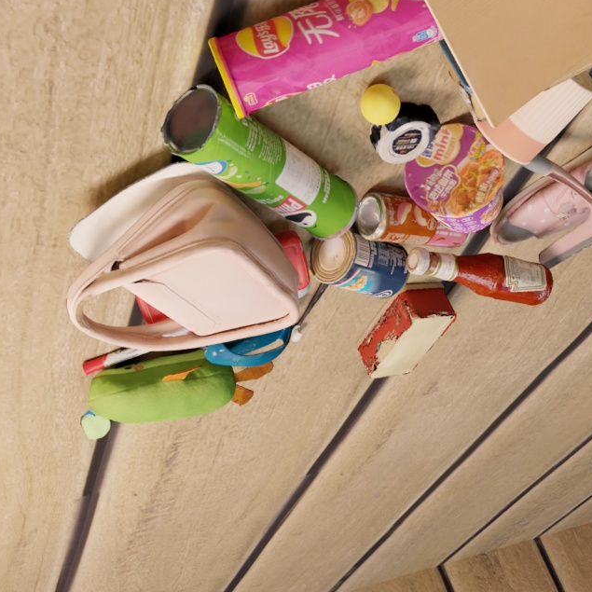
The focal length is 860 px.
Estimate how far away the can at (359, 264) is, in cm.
105.7
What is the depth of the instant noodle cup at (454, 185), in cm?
97.3
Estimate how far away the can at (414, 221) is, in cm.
104.0
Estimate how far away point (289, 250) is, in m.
0.978
